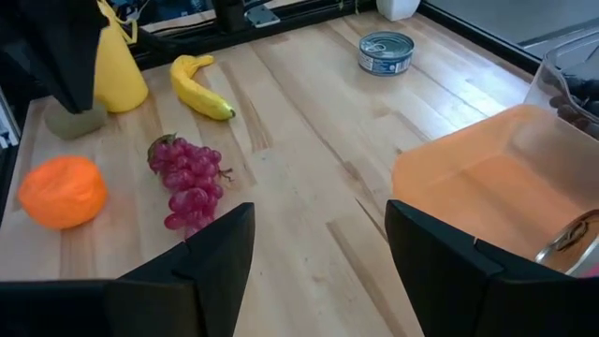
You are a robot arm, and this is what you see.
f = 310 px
Compared with the fingertips, the blue-labelled metal tin at 386,46 sits off to the side by 128 millimeters right.
In the wrist camera view, aligning the jaws with the can at 571,254 takes a move of 192 millimeters right and 85 millimeters down.
Depth-wise, along the approach, the blue-labelled metal tin at 386,46 lies in front of the fingers by 420 millimeters.
For the fingertips to be even with the translucent orange tray at 502,178, the arm must advance 213 millimeters.
I need to move sideways to line up with the translucent orange tray at 502,178, and the move is 215 millimeters right.
